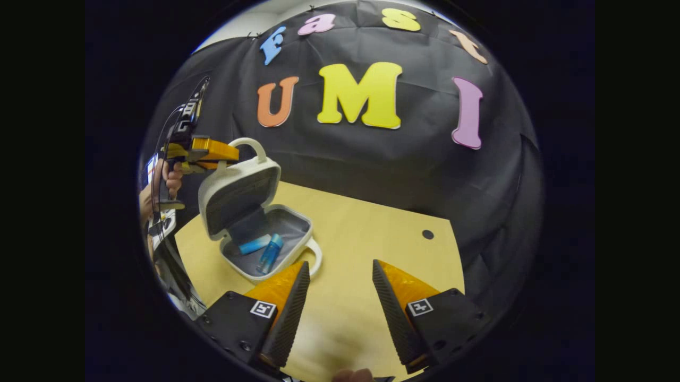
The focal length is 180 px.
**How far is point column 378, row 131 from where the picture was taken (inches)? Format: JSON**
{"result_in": 24.6}

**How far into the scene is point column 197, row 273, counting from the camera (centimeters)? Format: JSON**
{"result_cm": 35.8}

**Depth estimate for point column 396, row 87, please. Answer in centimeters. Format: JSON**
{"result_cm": 50.2}

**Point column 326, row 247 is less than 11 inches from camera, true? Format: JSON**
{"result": false}

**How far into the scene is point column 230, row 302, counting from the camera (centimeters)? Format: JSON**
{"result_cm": 7.1}

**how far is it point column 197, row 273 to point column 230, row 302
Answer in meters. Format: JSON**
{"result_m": 0.489}

